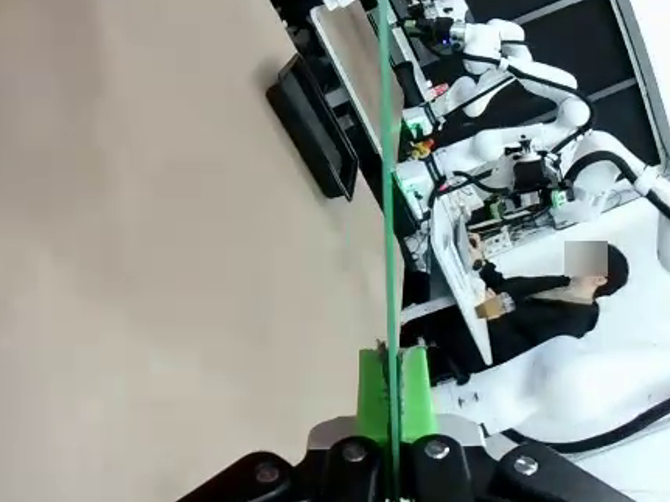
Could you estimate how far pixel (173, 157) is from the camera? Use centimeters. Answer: approx. 43 centimeters
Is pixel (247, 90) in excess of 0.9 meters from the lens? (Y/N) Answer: N
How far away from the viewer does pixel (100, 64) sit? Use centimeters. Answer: approx. 37 centimeters
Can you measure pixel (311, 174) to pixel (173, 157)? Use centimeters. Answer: approx. 30 centimeters
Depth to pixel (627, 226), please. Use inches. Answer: approx. 179 inches
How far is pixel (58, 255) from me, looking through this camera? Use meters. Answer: approx. 0.28 meters
